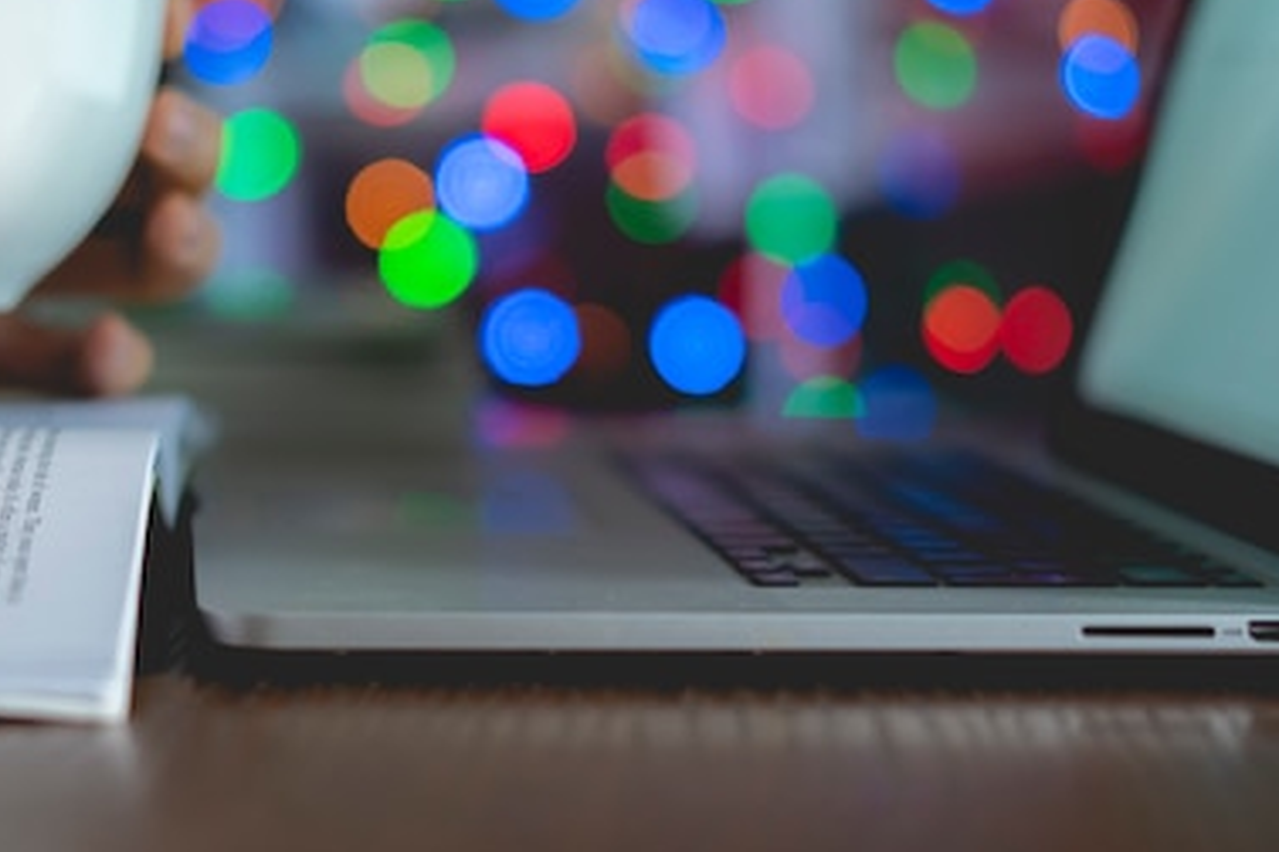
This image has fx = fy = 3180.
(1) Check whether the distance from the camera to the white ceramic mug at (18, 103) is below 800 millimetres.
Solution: Yes
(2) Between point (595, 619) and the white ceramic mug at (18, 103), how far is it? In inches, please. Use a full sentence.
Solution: The real-world distance between the white ceramic mug at (18, 103) and point (595, 619) is approximately 6.6 inches.
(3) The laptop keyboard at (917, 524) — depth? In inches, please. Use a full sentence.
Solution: In camera coordinates, the laptop keyboard at (917, 524) has a depth of 28.2 inches.
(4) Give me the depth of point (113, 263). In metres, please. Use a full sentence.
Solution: Point (113, 263) lies at roughly 0.888 metres from the camera.
